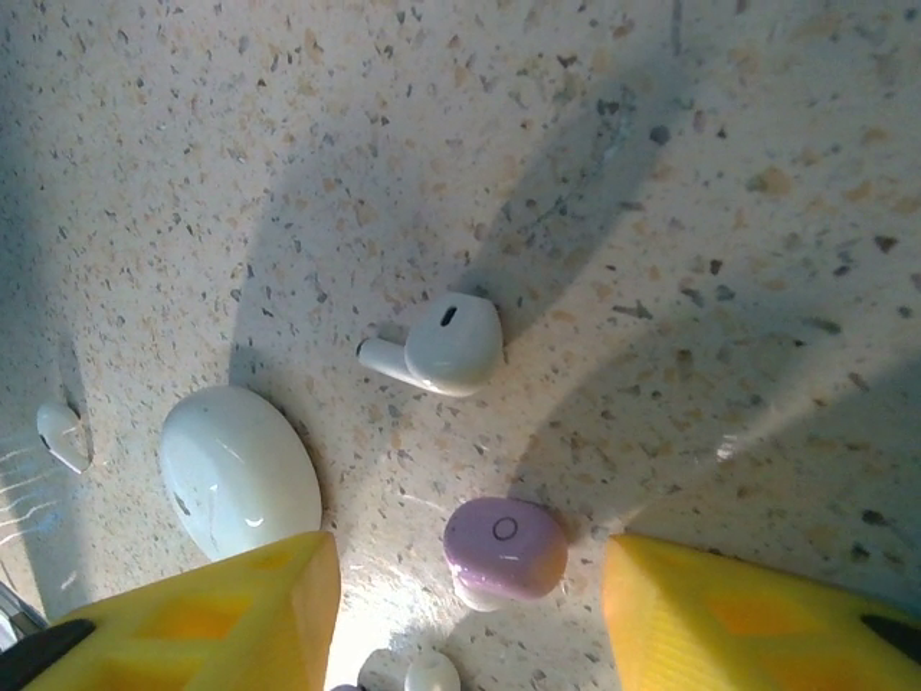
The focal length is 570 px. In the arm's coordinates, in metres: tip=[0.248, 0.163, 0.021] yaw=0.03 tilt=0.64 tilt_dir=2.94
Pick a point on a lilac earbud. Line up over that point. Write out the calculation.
Lilac earbud: pixel (504, 547)
Spot straight below the gripper: (470, 560)
Gap right in the picture ≈ 0.005 m
Gap up in the picture ≈ 0.004 m
Picture right, in the arm's axes = (cos(yaw), sin(yaw)) = (cos(0.03), sin(0.03)) = (1.000, 0.030)
Picture up, in the arm's axes = (-sin(yaw), cos(yaw)) = (-0.030, 1.000)
Move = gap right × picture right + gap up × picture up = 0.005 × (1.000, 0.030) + 0.004 × (-0.030, 1.000) = (0.005, 0.004) m
New position = tip + move = (0.248, 0.163) + (0.005, 0.004) = (0.253, 0.167) m
Length of the move = √(0.005² + 0.004²) = 0.006 m
Lined up before moving (within 0.02 m)? 0.006 < 0.02, so yes
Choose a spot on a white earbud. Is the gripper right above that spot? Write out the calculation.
White earbud: pixel (438, 344)
Spot straight below the gripper: (470, 560)
Gap right in the picture ≈ -0.007 m
Gap up in the picture ≈ 0.036 m
Picture right, in the arm's axes = (cos(yaw), sin(yaw)) = (cos(0.03), sin(0.03)) = (1.000, 0.030)
Picture up, in the arm's axes = (-sin(yaw), cos(yaw)) = (-0.030, 1.000)
Move = gap right × picture right + gap up × picture up = -0.007 × (1.000, 0.030) + 0.036 × (-0.030, 1.000) = (-0.008, 0.036) m
New position = tip + move = (0.248, 0.163) + (-0.008, 0.036) = (0.240, 0.199) m
Length of the move = √((-0.008)² + 0.036²) = 0.037 m
Lined up (within 0.02 m)? 0.037 ≥ 0.02, so no
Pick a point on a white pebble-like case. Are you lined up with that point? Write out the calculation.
White pebble-like case: pixel (238, 467)
Spot straight below the gripper: (470, 560)
Gap right in the picture ≈ -0.059 m
Gap up in the picture ≈ 0.000 m
Picture right, in the arm's axes = (cos(yaw), sin(yaw)) = (cos(0.03), sin(0.03)) = (1.000, 0.030)
Picture up, in the arm's axes = (-sin(yaw), cos(yaw)) = (-0.030, 1.000)
Move = gap right × picture right + gap up × picture up = -0.059 × (1.000, 0.030) + 0.000 × (-0.030, 1.000) = (-0.059, -0.002) m
New position = tip + move = (0.248, 0.163) + (-0.059, -0.002) = (0.189, 0.161) m
Length of the move = √((-0.059)² + (-0.002)²) = 0.059 m
Lined up (within 0.02 m)? 0.059 ≥ 0.02, so no
